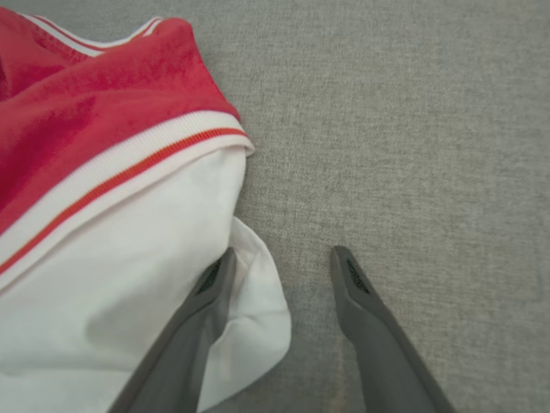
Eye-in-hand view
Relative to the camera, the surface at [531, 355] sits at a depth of 7.8cm.
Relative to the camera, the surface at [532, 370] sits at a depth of 7.7cm.
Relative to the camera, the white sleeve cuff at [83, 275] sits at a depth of 8.4cm.
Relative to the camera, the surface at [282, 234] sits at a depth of 10.1cm.
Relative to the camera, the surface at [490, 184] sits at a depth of 9.9cm.
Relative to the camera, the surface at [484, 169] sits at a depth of 10.1cm.
